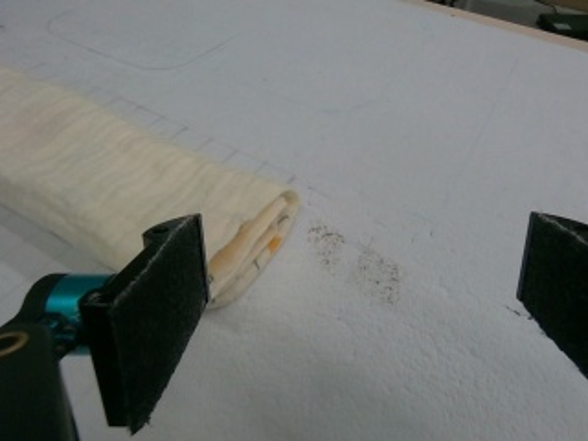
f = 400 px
range the surface at <427, 364> to the surface at <204, 26>	0.313 m
measured depth of the surface at <511, 384>	0.142 m
front-most of the surface at <427, 364>, the surface at <204, 26>	The surface at <427, 364>
which farther the surface at <309, 109> or the surface at <482, 195>	The surface at <309, 109>
direct distance the surface at <511, 384>–the surface at <482, 195>	0.100 m
the surface at <67, 324> z distance from camera	0.072 m
